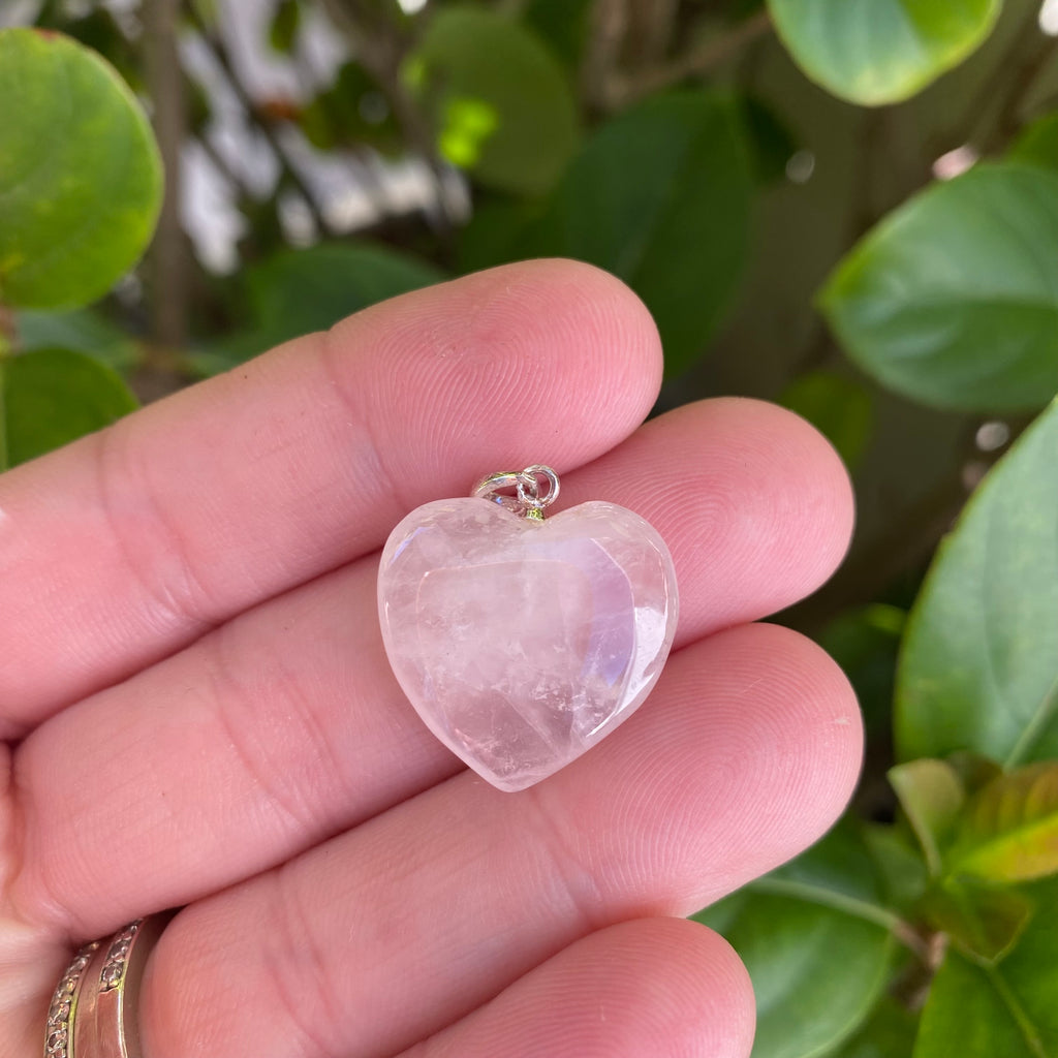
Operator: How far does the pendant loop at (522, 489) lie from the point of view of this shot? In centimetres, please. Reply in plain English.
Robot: Looks like 10.8 cm.
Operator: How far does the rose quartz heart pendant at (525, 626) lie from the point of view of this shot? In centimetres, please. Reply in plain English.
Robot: Looks like 10.3 cm.
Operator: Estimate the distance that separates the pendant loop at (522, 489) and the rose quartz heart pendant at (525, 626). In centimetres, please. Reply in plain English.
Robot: Around 1.1 cm.
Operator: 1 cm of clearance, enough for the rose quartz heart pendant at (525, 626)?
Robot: no
